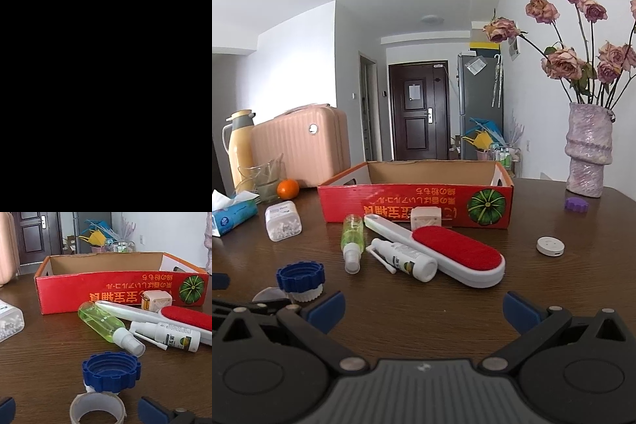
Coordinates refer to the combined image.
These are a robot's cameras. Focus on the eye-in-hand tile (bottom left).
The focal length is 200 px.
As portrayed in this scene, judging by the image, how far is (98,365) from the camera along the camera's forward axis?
0.624 ft

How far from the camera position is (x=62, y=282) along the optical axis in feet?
1.09

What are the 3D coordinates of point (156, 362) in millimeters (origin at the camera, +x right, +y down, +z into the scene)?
(63, 53, 243)

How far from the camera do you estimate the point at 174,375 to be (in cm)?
22.2

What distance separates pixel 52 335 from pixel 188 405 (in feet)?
0.69

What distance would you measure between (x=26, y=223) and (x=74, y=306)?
4724 mm

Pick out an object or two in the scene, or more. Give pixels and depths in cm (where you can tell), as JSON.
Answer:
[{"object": "beige cube", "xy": [156, 299], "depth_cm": 32.4}, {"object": "green spray bottle", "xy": [107, 325], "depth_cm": 26.9}, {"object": "blue ridged cap", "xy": [111, 371]}, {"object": "open red cardboard box", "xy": [119, 289], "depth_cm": 35.7}, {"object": "red lint brush", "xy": [196, 323], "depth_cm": 27.2}, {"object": "white spray bottle", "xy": [169, 336], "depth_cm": 25.9}]

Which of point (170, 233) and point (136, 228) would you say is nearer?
point (170, 233)

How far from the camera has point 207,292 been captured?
1.606ft

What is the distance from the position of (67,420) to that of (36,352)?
0.12 meters

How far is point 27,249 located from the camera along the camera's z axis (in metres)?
4.43

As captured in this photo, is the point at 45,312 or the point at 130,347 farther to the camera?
the point at 45,312

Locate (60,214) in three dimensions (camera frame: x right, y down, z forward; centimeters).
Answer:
(-96.3, -243.2, 423.6)

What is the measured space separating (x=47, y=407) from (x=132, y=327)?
0.16m

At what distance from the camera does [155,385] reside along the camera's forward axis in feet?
0.68

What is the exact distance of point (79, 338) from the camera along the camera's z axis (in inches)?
11.44

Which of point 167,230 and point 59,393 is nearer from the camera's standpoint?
point 59,393

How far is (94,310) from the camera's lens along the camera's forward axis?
0.987ft
